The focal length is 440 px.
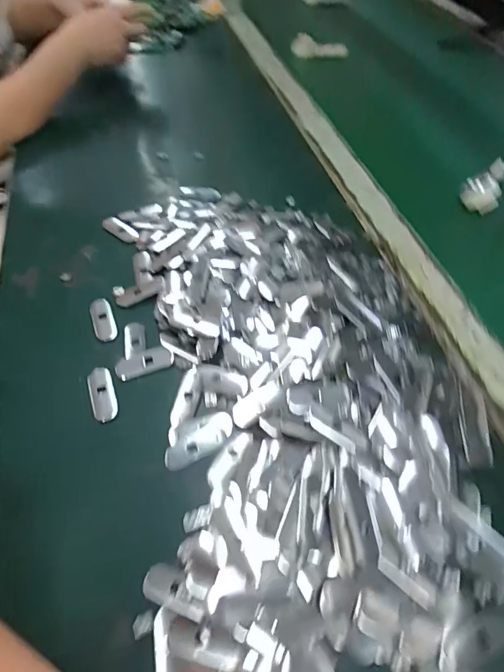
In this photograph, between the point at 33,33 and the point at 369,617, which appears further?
the point at 33,33

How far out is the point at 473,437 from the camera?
0.337 meters

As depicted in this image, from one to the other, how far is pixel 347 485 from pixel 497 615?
0.114 m

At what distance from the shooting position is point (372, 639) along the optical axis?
0.263m

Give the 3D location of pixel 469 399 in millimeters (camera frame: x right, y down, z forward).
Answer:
(175, 51, 357)

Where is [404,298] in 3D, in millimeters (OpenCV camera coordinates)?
(148, -36, 428)

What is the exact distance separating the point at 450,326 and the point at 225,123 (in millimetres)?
641

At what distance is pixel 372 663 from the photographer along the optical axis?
258 millimetres

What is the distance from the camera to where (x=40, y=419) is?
0.371 m

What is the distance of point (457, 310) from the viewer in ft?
1.359

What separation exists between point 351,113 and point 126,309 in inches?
31.59

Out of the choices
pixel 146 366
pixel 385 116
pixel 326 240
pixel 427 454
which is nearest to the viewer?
pixel 427 454

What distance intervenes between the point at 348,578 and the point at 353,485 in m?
0.057

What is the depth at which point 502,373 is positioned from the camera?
367 millimetres

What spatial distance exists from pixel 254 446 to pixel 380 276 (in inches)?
8.64

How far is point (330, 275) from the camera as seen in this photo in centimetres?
43.6

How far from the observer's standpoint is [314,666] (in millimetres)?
258

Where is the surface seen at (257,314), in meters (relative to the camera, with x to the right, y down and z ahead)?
(0.004, -0.019, 0.397)

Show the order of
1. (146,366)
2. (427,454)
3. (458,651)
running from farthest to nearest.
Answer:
(146,366) > (427,454) > (458,651)

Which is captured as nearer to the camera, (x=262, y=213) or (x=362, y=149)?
(x=262, y=213)

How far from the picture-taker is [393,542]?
11.44 inches

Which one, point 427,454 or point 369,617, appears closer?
point 369,617

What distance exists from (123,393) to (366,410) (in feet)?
0.668
